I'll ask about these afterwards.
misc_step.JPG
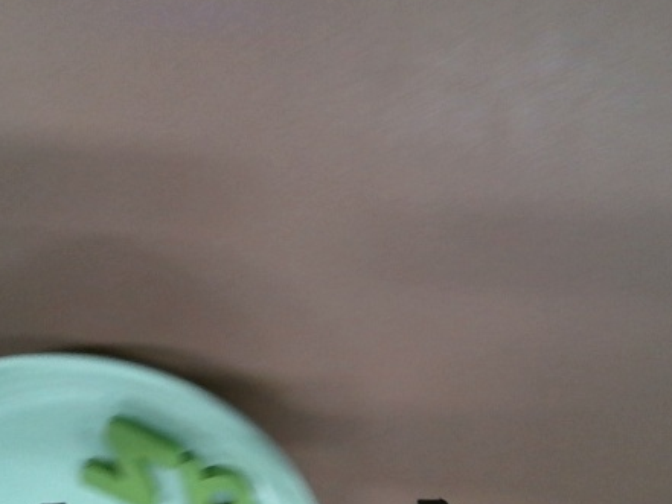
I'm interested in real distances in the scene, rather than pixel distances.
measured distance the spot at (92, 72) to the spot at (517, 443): 21.8 cm
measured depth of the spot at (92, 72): 19.6 cm
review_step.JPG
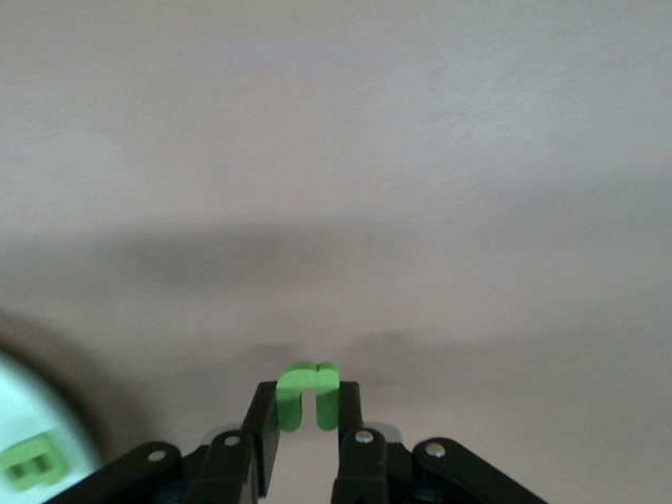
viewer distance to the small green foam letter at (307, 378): 13.9 cm
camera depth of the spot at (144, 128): 18.1 cm
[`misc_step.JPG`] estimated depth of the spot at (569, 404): 24.8 cm
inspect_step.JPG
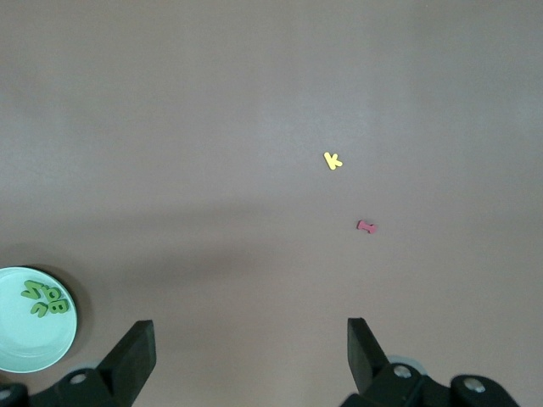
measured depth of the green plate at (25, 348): 60.9 cm
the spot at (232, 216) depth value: 59.9 cm
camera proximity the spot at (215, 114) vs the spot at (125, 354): the spot at (125, 354)
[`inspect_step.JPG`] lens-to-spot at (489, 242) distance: 61.9 cm
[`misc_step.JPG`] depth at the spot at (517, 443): 24.8 cm
